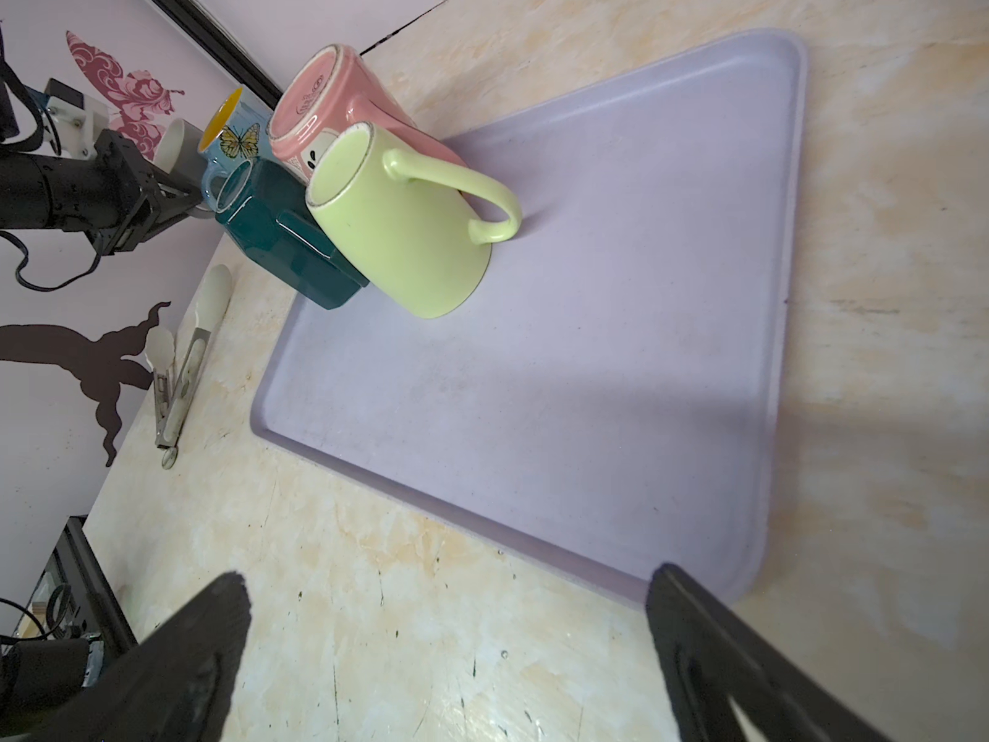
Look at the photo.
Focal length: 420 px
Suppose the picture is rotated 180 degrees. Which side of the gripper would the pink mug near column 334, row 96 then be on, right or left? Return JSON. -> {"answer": "right"}
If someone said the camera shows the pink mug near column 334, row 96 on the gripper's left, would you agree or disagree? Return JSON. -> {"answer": "agree"}
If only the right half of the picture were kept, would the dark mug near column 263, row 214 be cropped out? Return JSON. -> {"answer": "yes"}
